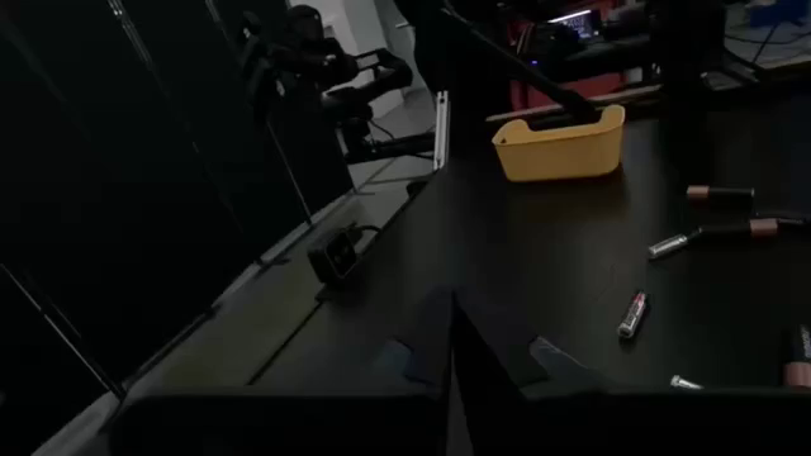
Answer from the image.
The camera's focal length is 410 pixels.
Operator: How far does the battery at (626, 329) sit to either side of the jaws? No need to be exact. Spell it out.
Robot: right: fourteen centimetres
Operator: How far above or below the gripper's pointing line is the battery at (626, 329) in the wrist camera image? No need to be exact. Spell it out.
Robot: down: ten centimetres
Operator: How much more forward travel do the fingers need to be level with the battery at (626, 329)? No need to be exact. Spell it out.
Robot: fourteen centimetres
